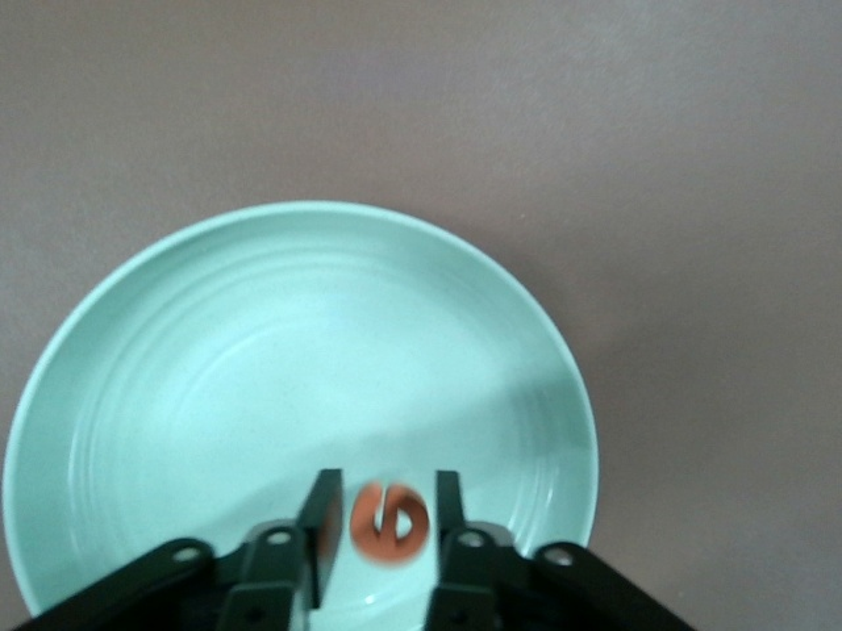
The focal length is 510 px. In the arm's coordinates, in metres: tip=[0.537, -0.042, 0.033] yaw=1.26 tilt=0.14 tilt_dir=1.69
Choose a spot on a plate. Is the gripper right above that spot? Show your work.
Plate: at (282, 342)
Where the gripper would land: (390, 502)
Error right in the picture ~ -0.036 m
Error up in the picture ~ 0.050 m
Picture right, in the arm's axes = (cos(yaw), sin(yaw)) = (cos(1.26), sin(1.26)) = (0.306, 0.952)
Picture up, in the arm's axes = (-sin(yaw), cos(yaw)) = (-0.952, 0.306)
Move = error right * picture right + error up * picture up = -0.036 * (0.306, 0.952) + 0.050 * (-0.952, 0.306) = (-0.059, -0.019) m
New position = tip + move = (0.537, -0.042) + (-0.059, -0.019) = (0.478, -0.061) m
Distance to move = sqrt((-0.059)**2 + (-0.019)**2) = 0.062 m
Lined up (within 0.02 m)? 0.062 >= 0.02, so no
